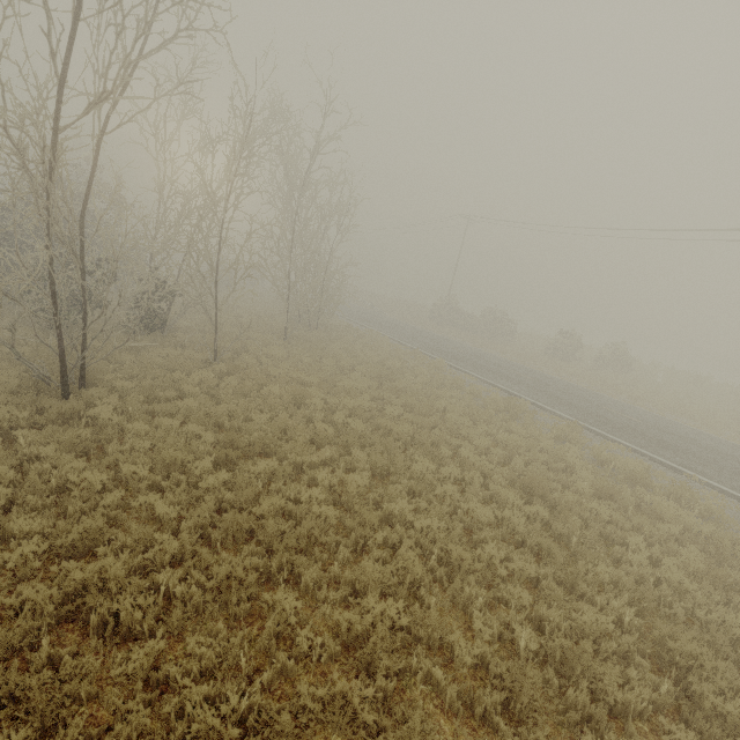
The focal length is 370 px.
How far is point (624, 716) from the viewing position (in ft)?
15.3

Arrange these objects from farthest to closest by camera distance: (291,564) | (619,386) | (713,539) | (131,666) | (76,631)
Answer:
(619,386), (713,539), (291,564), (76,631), (131,666)

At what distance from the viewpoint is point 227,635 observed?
15.1 ft

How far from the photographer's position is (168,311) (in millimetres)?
16641

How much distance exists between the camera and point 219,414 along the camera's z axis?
1022 cm

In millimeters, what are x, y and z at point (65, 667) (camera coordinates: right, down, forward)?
(-3307, 3231, 4016)

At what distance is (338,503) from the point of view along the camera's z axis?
785cm

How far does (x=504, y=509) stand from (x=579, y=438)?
6.48m

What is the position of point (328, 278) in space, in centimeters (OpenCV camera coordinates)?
(-263, -589, 2372)

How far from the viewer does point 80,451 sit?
783 cm

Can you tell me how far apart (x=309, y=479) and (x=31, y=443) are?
18.6 ft

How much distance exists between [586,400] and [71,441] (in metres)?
20.6

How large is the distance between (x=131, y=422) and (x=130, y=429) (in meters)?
0.61

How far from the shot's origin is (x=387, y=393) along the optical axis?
13867 mm

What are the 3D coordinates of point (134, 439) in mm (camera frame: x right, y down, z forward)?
(-5301, 1576, 8336)

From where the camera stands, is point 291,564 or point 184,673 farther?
point 291,564

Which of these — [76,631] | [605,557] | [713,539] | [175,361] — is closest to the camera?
[76,631]

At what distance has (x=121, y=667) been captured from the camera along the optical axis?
12.8 ft

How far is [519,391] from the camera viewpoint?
61.3ft

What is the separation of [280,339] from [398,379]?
7.79 metres

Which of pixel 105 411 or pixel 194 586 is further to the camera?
pixel 105 411

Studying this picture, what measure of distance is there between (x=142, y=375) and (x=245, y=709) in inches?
411

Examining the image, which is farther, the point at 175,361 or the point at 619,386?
the point at 619,386
